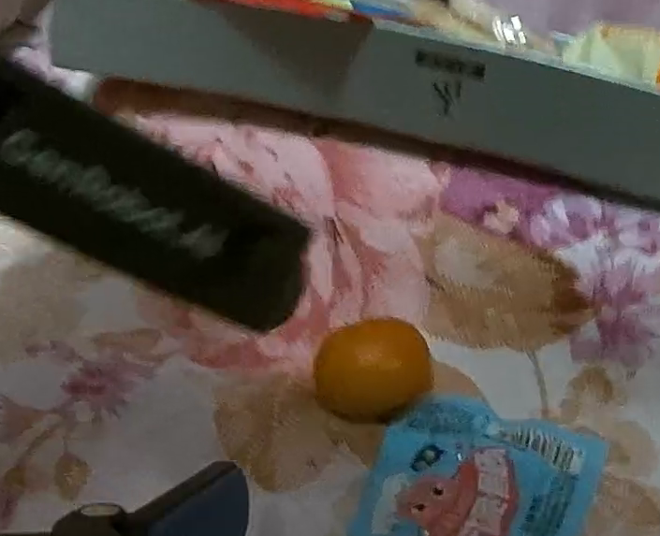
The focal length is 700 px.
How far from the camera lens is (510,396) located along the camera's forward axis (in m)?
0.221

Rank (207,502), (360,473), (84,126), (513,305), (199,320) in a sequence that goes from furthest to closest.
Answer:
(199,320) → (513,305) → (360,473) → (207,502) → (84,126)

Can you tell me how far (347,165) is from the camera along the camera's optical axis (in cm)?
25.2

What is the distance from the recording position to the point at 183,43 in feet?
0.830

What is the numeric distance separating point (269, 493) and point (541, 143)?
0.138m

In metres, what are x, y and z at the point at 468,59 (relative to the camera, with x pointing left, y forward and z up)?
(-0.042, 0.212, 0.067)

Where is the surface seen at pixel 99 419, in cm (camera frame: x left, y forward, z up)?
(7.6, 21.2, -4.7)

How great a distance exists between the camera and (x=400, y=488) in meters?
0.181

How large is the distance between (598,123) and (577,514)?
0.394 ft

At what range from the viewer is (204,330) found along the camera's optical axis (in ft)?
0.821

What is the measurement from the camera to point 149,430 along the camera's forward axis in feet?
0.684

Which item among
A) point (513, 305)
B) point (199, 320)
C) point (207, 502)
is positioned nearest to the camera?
point (207, 502)

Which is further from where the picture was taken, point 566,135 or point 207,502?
point 566,135

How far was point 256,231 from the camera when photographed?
3.90 inches

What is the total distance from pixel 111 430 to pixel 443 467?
104 millimetres

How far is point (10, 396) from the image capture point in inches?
8.53

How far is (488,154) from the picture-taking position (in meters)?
0.240

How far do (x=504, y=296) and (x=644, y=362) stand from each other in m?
0.051

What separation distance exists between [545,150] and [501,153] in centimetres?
1.5

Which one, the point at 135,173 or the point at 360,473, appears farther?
the point at 360,473

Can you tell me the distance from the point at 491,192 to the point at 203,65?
0.387 ft

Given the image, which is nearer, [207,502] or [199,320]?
[207,502]

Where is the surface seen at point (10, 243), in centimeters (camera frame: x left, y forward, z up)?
(15.0, 29.9, 1.2)
